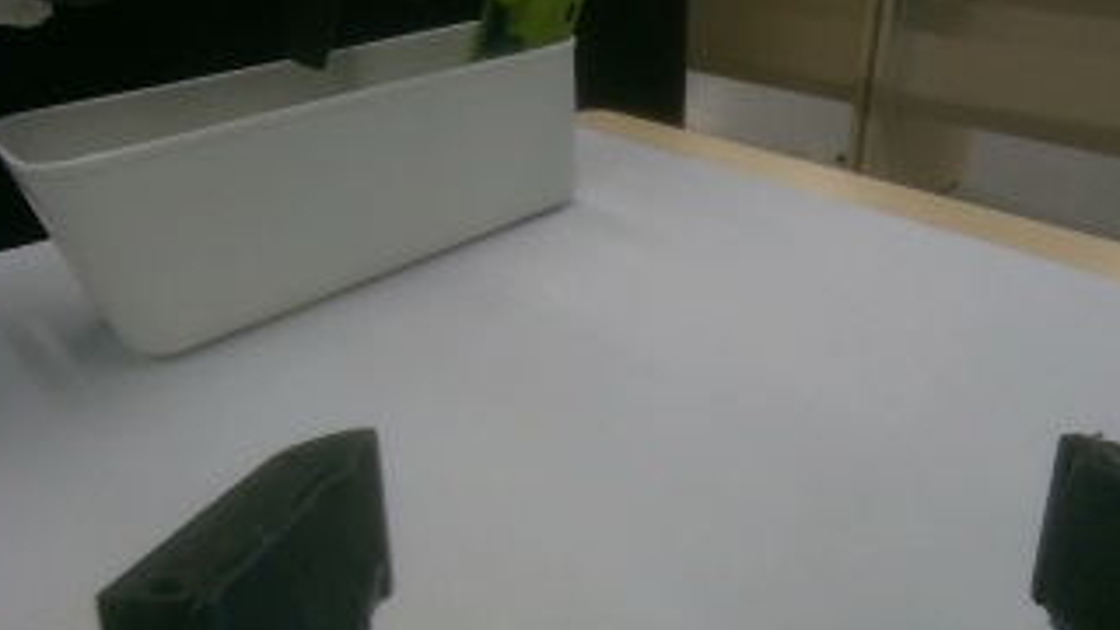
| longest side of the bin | 26 centimeters |
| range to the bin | 35 centimeters |
